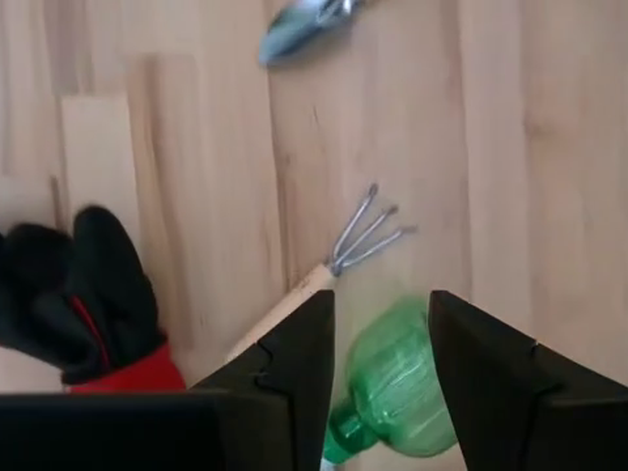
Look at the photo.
Leave the leftmost of the two items and take the other. Which one gets taken, the soft red-and-black glove or the rake?
the rake
If the arms must not cross, with one working from the image's left and the other from its right, which object goes to the left arm, the soft red-and-black glove or the green spray bottle located at column 394, row 385?
the soft red-and-black glove
In standard image coordinates, where y grows downward, which of the green spray bottle located at column 394, row 385 or the soft red-and-black glove has the smaller y value?
the soft red-and-black glove
